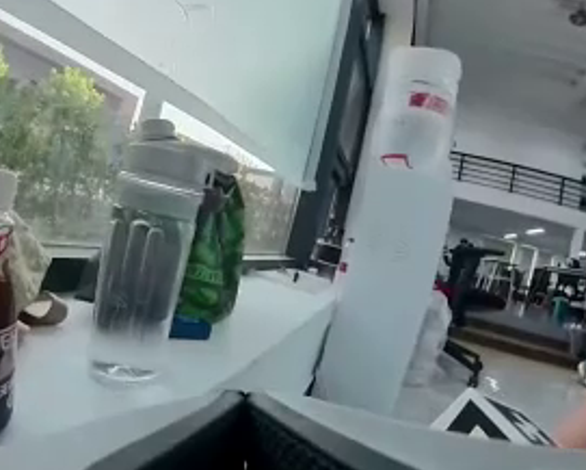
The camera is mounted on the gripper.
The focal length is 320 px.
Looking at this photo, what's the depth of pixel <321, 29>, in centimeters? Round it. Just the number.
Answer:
141
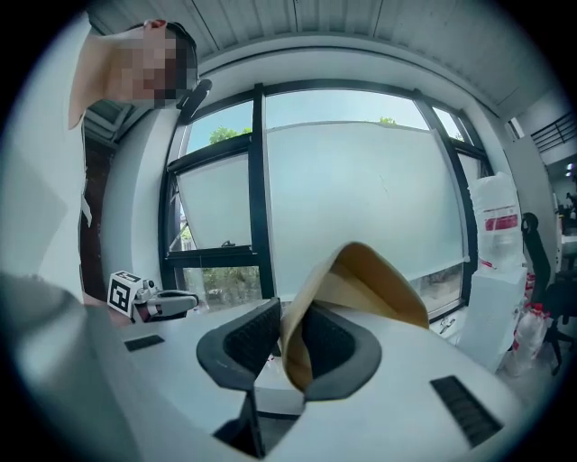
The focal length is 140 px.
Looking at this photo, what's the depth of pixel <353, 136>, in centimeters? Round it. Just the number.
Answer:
85
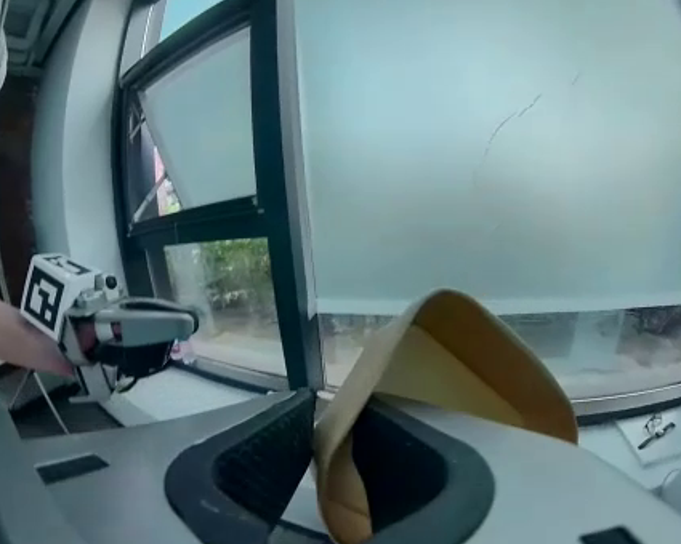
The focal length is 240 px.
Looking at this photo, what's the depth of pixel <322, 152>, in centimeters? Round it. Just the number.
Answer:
65
